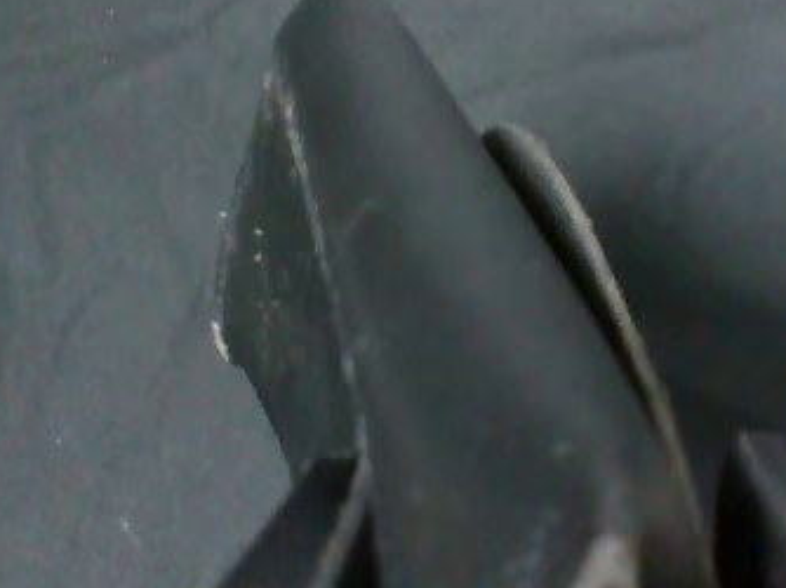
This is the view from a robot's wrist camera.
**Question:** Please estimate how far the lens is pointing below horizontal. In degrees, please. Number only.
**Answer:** 69

